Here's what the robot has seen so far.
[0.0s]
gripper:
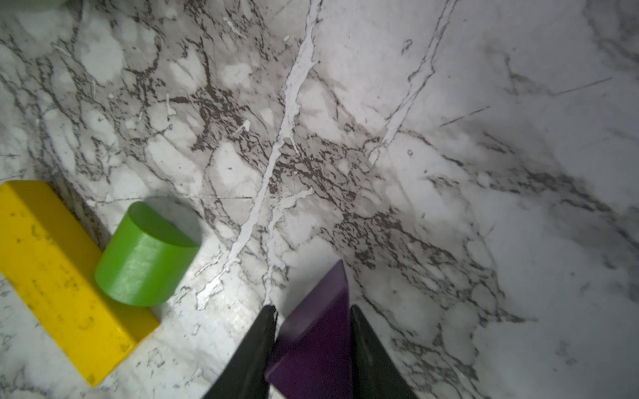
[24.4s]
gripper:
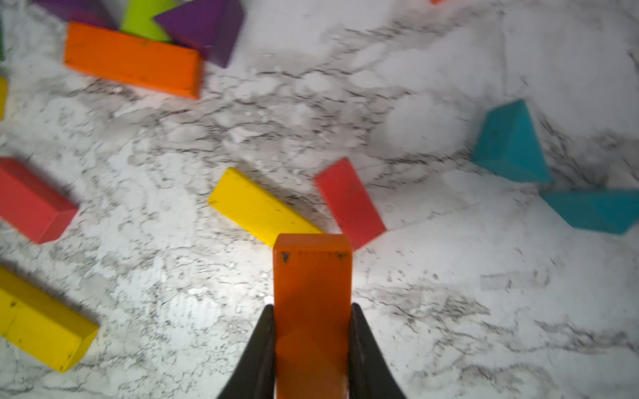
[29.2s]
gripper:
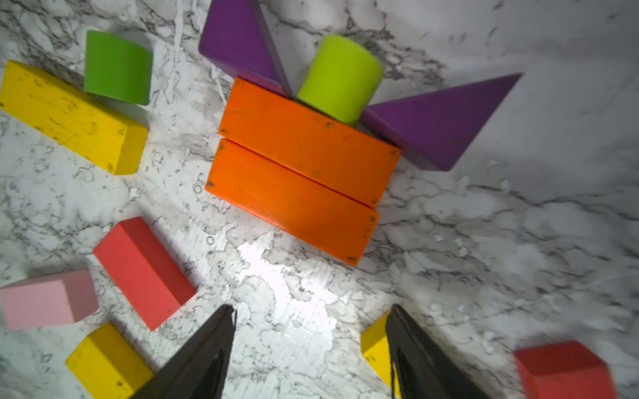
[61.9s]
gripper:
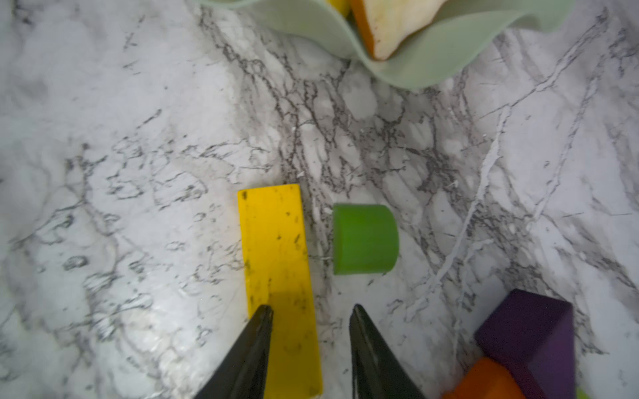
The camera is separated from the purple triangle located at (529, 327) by 4.6 inches.
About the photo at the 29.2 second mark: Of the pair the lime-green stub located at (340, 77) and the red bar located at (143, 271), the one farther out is the red bar.
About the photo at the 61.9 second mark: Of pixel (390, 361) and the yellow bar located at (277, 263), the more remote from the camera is the yellow bar located at (277, 263).
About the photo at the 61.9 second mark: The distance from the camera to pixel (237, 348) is 2.8 inches.
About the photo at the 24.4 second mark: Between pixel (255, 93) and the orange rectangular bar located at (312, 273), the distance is 5.7 inches.
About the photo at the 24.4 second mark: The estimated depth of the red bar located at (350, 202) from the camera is 6.5 inches.
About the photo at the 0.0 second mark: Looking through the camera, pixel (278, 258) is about 4.1 inches away.
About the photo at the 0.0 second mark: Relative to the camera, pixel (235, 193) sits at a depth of 4.1 inches.
